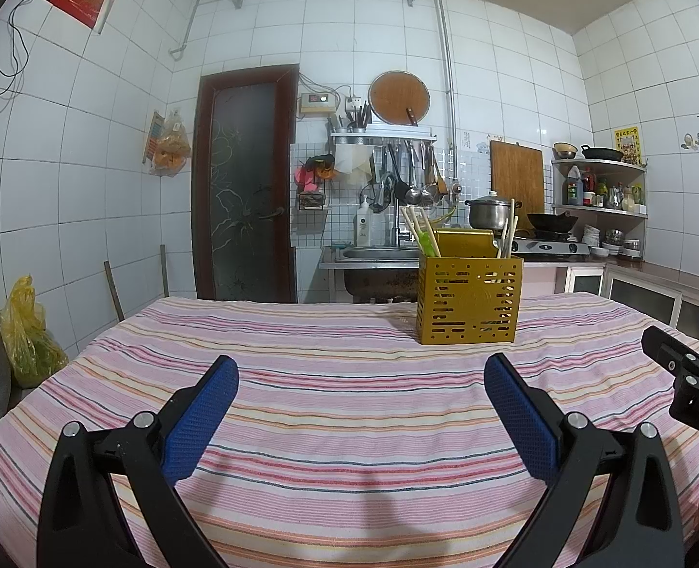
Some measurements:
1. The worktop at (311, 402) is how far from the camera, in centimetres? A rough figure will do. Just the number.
29
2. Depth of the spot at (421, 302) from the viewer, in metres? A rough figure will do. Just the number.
0.43
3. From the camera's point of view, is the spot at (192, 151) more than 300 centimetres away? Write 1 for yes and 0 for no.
0
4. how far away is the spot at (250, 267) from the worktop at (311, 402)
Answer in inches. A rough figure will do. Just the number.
62
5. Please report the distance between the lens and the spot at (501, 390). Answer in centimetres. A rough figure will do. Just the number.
9
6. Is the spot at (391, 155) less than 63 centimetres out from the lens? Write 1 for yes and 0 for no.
0
